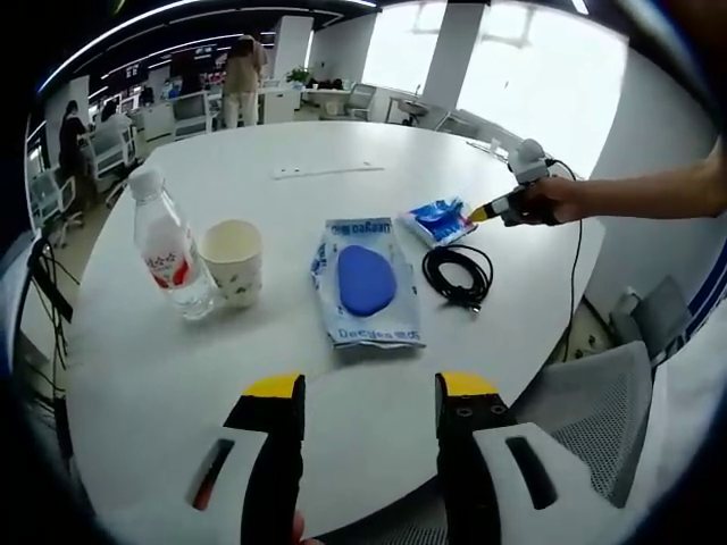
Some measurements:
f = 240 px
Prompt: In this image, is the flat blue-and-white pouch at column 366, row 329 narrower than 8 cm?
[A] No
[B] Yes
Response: A

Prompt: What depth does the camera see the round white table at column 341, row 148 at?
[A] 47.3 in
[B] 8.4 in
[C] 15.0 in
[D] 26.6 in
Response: D

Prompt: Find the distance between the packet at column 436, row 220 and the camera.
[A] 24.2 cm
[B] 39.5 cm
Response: B

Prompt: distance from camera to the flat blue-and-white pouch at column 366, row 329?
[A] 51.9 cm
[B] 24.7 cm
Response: B

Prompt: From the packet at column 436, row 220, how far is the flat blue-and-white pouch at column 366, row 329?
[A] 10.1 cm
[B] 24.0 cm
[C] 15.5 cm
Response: B

